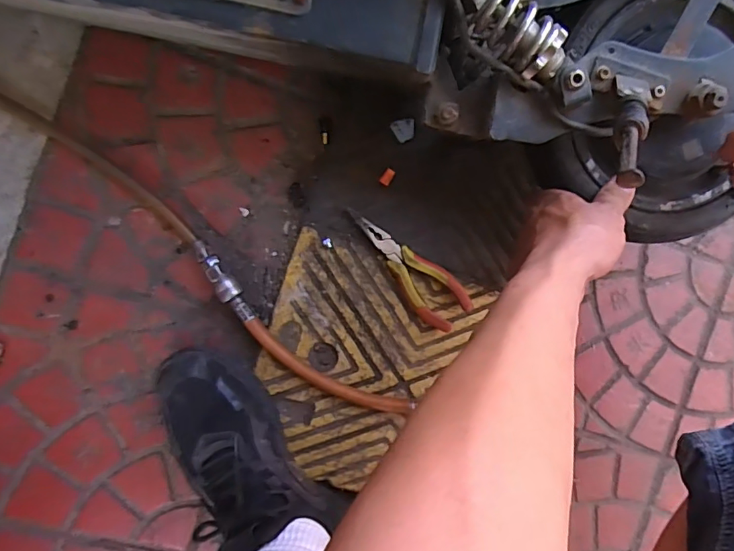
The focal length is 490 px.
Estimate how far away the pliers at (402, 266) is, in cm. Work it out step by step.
Edges: (346, 210), (473, 308)
True size across the view ≈ 16.3 cm
Size in the image = √((473 − 346)² + (308 − 210)²) = 160 px
Distance from the camera = focal length × true size ÷ size in the image = 490 × 16.3 ÷ 160 = 49.9 cm
